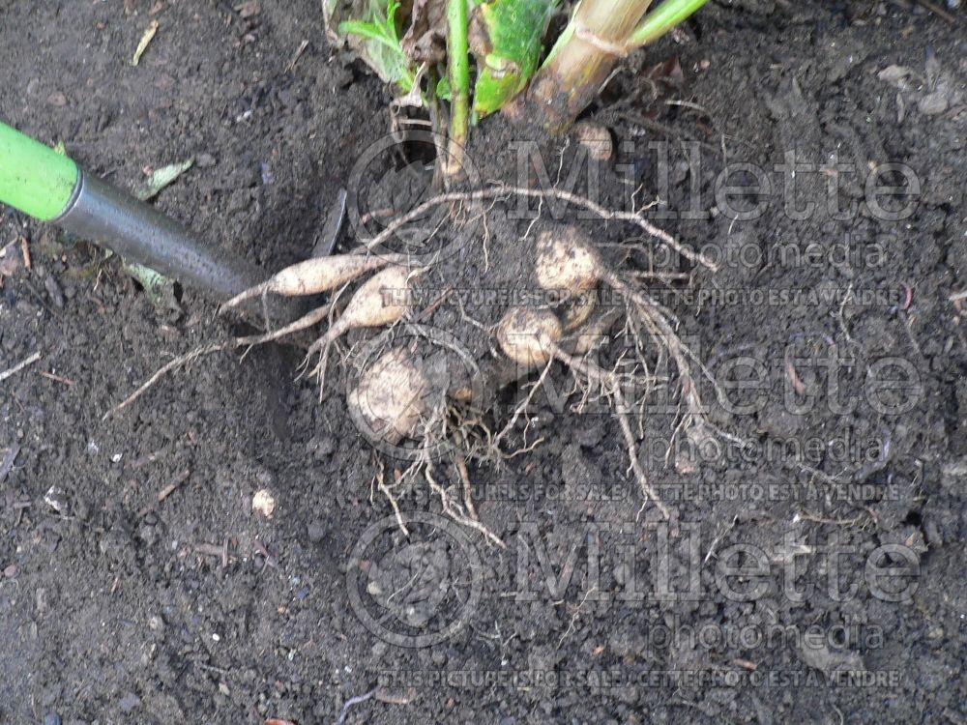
Operator: In this image, is the metal shaft of tool at (x=153, y=240) narrower than 1 centimetre? Write 1 for yes and 0 for no.
Robot: 0
Operator: depth from camera for the metal shaft of tool at (x=153, y=240)
Tell me briefly.
Robot: Close to 89.3 centimetres.
